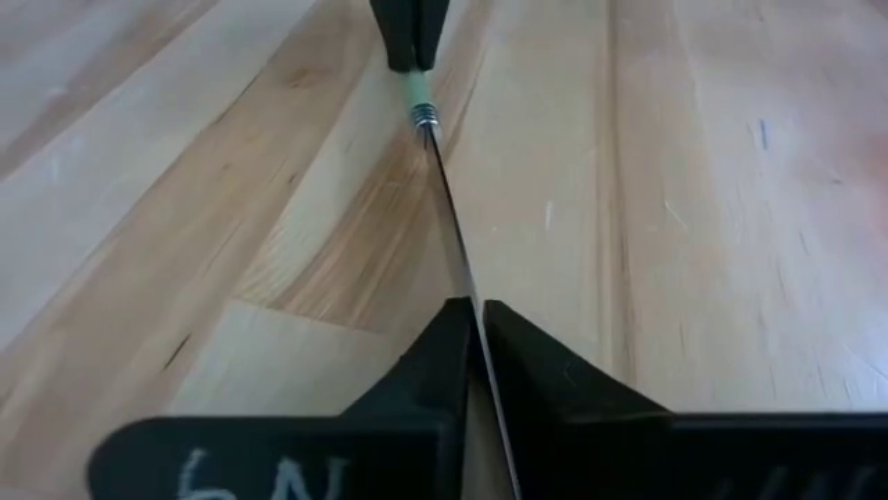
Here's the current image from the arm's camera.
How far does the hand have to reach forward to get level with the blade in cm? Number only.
1.4
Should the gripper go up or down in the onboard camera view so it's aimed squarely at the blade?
up
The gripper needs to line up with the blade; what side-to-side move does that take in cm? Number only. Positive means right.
-0.5
